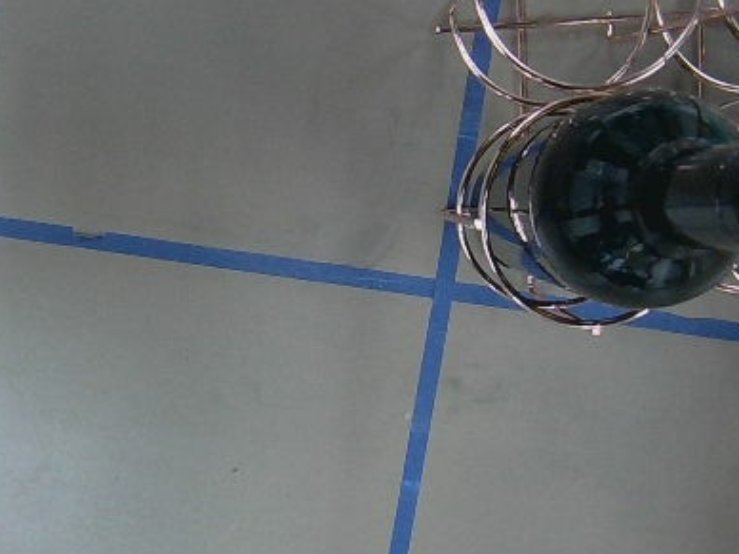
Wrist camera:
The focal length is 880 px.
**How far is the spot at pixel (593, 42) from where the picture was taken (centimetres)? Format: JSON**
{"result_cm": 43.9}

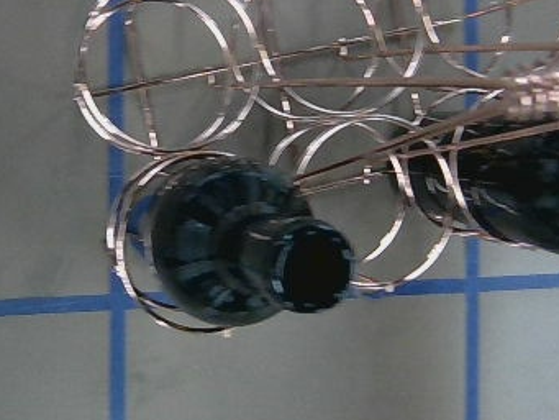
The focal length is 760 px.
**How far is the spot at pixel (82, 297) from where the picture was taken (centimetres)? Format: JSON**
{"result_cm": 45.5}

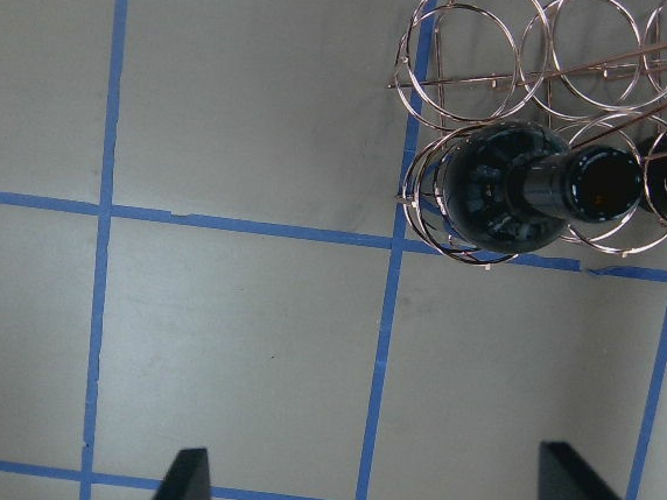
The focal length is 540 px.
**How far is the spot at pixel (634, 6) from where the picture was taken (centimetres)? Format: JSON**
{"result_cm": 42.3}

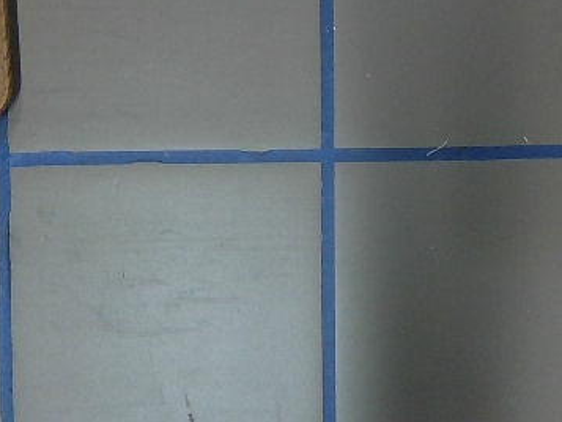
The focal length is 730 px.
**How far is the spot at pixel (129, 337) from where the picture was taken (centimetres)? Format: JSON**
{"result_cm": 54.9}

